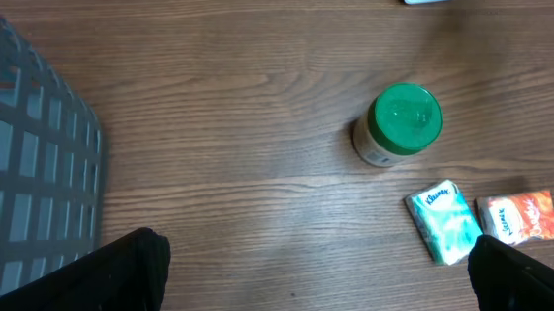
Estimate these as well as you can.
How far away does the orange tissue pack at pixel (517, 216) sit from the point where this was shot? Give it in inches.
13.1 in

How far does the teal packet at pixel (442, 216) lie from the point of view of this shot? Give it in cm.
32.6 cm

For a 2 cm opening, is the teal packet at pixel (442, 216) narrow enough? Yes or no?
No

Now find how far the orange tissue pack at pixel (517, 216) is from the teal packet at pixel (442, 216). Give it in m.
0.083 m

